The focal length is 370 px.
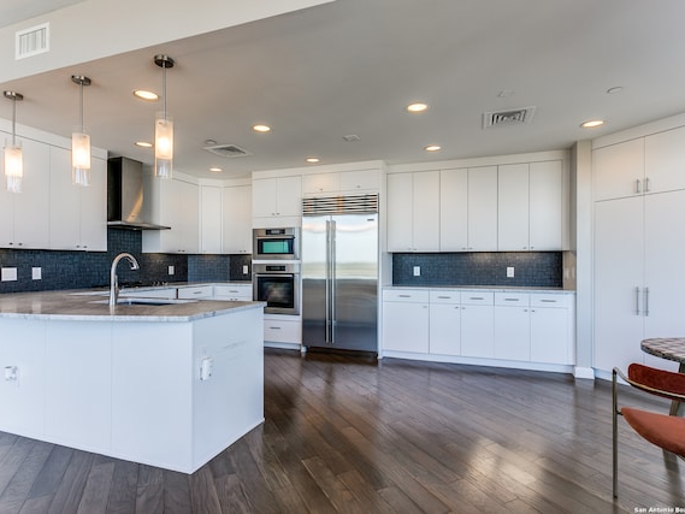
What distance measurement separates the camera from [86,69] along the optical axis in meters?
2.39

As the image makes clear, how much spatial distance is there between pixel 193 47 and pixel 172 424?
2.17 meters

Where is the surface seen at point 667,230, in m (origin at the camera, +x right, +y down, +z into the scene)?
(2.89, -0.24, 3.25)

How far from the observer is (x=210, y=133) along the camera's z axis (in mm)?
3682

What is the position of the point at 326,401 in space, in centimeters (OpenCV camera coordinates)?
(-13, 124, 321)

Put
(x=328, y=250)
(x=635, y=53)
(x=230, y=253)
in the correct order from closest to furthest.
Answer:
(x=635, y=53), (x=328, y=250), (x=230, y=253)

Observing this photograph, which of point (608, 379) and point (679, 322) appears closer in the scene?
point (679, 322)

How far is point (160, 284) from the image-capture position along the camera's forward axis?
16.7 ft

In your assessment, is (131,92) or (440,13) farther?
(131,92)

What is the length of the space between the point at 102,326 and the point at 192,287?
2813 millimetres

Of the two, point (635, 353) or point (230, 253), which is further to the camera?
point (230, 253)

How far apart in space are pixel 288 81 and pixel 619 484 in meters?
3.13

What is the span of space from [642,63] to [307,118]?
2428mm

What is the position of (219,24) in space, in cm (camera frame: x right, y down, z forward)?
(-64, -121, 197)

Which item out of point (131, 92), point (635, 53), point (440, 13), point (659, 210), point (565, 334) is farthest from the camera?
point (565, 334)

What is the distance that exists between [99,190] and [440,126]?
3.80 m

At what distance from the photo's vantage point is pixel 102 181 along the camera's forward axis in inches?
171

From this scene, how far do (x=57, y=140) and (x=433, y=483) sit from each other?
14.7ft

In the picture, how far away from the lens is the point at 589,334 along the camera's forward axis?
3.86m

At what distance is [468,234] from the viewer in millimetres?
4641

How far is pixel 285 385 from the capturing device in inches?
143

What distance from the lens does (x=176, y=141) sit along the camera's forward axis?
12.9 feet

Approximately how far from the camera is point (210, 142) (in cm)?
399
